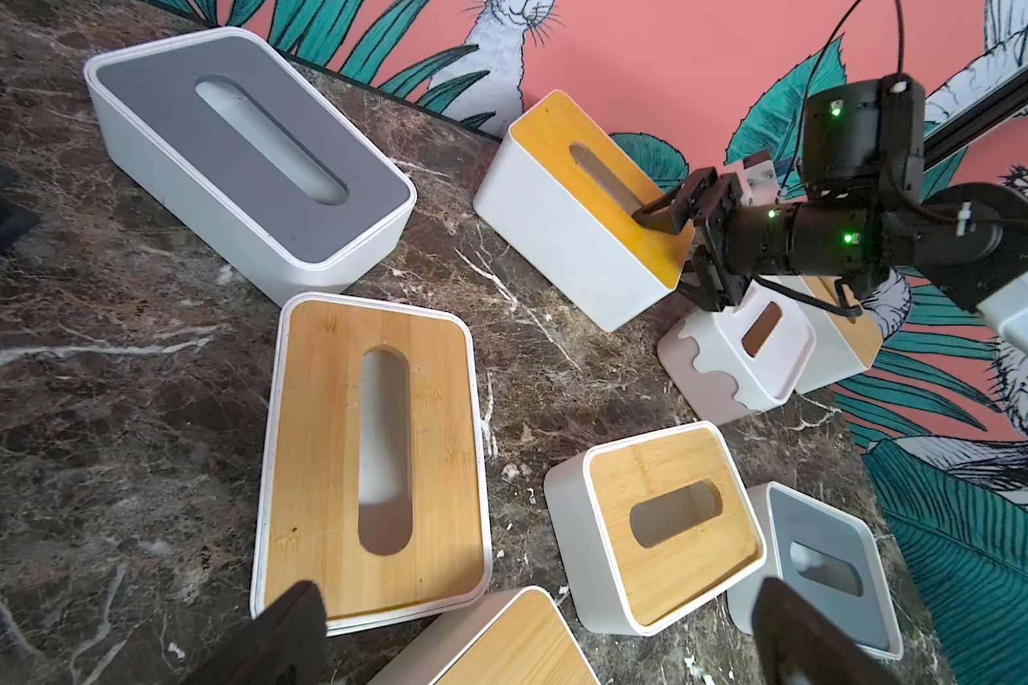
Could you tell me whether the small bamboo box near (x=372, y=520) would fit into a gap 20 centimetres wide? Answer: Yes.
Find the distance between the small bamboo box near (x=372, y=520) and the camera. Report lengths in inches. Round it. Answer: The camera is 10 inches from the small bamboo box near (x=372, y=520).
